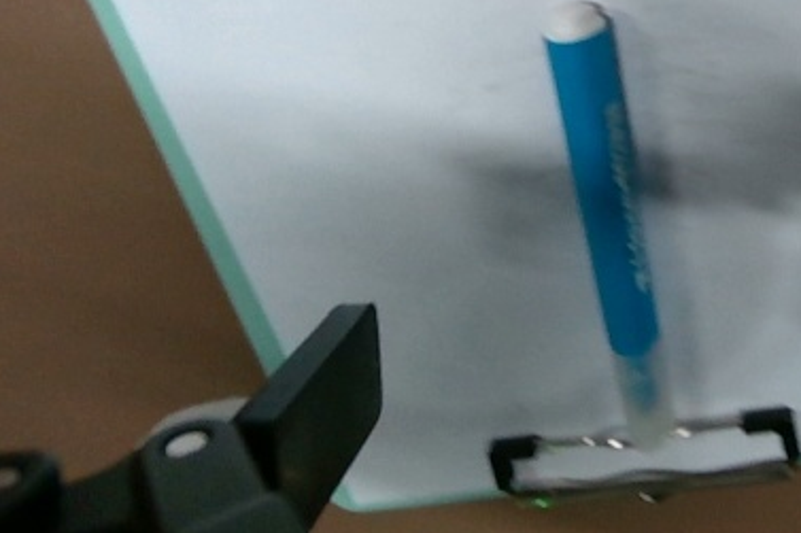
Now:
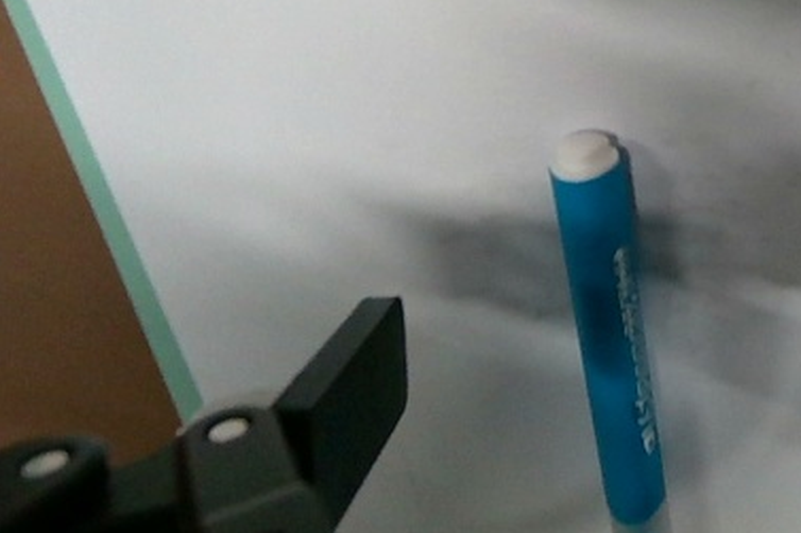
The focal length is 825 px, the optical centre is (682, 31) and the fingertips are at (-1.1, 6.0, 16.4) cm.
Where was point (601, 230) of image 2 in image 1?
[591, 87]
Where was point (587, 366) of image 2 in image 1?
[586, 224]
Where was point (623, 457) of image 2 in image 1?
[620, 298]
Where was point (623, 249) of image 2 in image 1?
[612, 105]
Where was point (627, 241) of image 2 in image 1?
[615, 97]
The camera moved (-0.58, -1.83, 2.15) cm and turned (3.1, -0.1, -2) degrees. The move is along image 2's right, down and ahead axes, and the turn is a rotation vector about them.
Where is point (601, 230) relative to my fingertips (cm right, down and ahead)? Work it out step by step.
In image 1: (591, 87)
Lens distortion: small
Corrected for the turn = (591, 87) rotated by (-3.1, 0.1, 2) degrees = (589, 129)
Disparity in y = 129 − 230 = -101 px
Pixels from centre = 129 − 31 = 98 px
Depth = (focal length × move down − pixels from centre × move ahead) ÷ disparity = (825 × (-1.83) − 98 × 2.15) ÷ (-101) = (-1509.75 − 210.7) ÷ (-101) = -1720.45 ÷ (-101) = 17.0 cm
Right of the camera = (x − centre x) × depth ÷ focal length = (601 − 682) × 17.0 ÷ 825 = -1.7 cm
Down from the camera = (y − centre y) × depth ÷ focal length = (230 − 31) × 17.0 ÷ 825 = 4.1 cm
Offset = (right, down, depth) − fingertips = (-1.7, 4.1, 17.0) − (-1.1, 6.0, 16.4) = (-0.6, -1.9, 0.6) cm
Between the fingers? maybe
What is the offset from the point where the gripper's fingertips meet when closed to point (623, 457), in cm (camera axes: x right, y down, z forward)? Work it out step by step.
In image 1: (620, 298)
Lens distortion: small
Corrected for the turn = (620, 298) rotated by (-3.1, 0.1, 2) degrees = (610, 346)
Disparity in y = 346 − 457 = -111 px
Pixels from centre = 346 − 31 = 315 px
Depth = (focal length × move down − pixels from centre × move ahead) ÷ disparity = (825 × (-1.83) − 315 × 2.15) ÷ (-111) = (-1509.75 − 677.25) ÷ (-111) = -2187 ÷ (-111) = 19.7 cm
Right of the camera = (x − centre x) × depth ÷ focal length = (623 − 682) × 19.7 ÷ 825 = -1.4 cm
Down from the camera = (y − centre y) × depth ÷ focal length = (457 − 31) × 19.7 ÷ 825 = 10.2 cm
Offset = (right, down, depth) − fingertips = (-1.4, 10.2, 19.7) − (-1.1, 6.0, 16.4) = (-0.3, 4.2, 3.3) cm
Between the fingers? no
